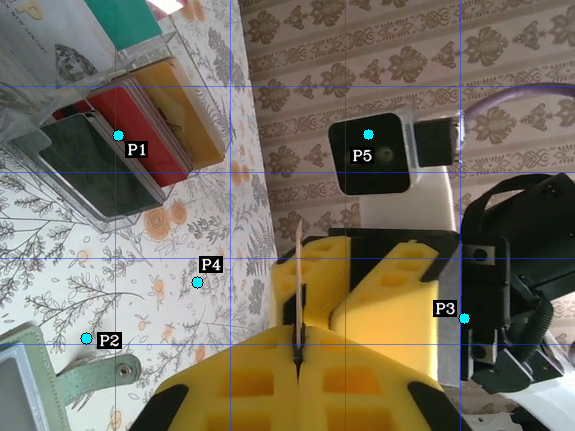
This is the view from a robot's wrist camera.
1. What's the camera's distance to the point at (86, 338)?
26.2 cm
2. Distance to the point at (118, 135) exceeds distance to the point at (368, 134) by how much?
6.8 cm
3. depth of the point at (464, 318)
16.2 cm
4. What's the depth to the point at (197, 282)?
41.5 cm
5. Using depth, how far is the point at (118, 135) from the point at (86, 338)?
15.4 cm
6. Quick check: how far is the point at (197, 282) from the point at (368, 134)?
30.7 cm
